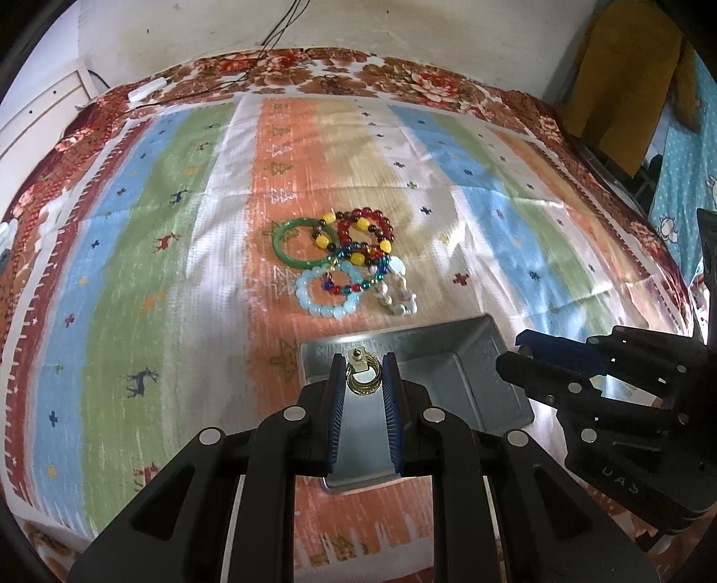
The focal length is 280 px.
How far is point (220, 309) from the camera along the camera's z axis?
227mm

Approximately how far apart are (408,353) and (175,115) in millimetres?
719

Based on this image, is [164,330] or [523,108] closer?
[164,330]

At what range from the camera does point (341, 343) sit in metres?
0.167

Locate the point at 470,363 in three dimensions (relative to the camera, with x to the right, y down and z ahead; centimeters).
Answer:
(9.1, 5.7, 21.8)

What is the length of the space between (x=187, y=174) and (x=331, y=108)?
0.364 metres

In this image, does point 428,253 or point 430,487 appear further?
point 428,253

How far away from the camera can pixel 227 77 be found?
567 millimetres

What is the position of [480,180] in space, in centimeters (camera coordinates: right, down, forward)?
(21.6, -21.4, 44.4)

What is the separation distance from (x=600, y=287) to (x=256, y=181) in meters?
0.595

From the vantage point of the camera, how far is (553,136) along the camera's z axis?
0.784m

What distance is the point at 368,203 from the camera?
346 millimetres

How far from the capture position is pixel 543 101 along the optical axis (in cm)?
87.4

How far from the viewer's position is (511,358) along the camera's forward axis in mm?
126

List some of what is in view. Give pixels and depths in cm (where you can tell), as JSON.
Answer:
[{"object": "pale blue bead bracelet", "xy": [314, 305]}, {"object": "grey metal tray", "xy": [453, 340], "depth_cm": 21.3}, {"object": "green bangle", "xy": [286, 251]}, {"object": "yellow cloth", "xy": [627, 67]}, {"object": "red bead bracelet", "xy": [386, 224]}, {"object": "gold hoop earring", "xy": [364, 380]}]

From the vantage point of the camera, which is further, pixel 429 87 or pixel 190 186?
pixel 429 87

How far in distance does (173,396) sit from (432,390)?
0.714ft

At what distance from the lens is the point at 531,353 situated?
137 mm
